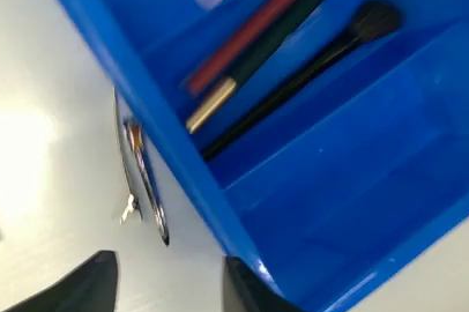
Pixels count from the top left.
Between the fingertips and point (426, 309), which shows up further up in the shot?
the fingertips
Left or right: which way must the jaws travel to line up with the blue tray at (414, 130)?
right
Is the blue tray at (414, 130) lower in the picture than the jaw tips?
no
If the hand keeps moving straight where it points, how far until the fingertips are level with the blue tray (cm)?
18
